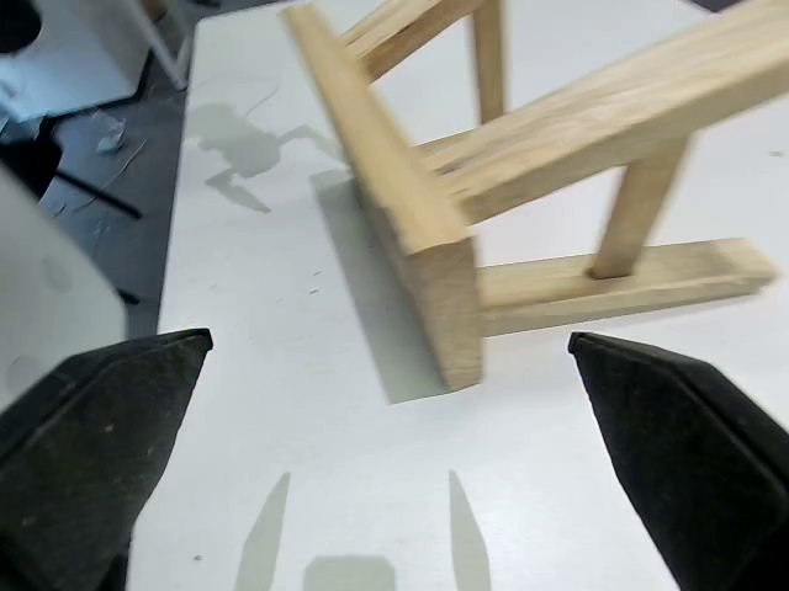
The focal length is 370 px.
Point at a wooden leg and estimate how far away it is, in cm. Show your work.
Location: (647, 179)
Endpoints: (617, 198), (656, 215)
Span in pixels = sqrt((656 - 617)^2 + (215 - 198)^2) = 43 px
True span ≈ 2.2 cm
Distance = focal length * true span / span in pixels = 370 * 2.2 / 43 = 18.9 cm
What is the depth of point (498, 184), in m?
0.13
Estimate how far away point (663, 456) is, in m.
0.07
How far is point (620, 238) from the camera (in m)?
0.21
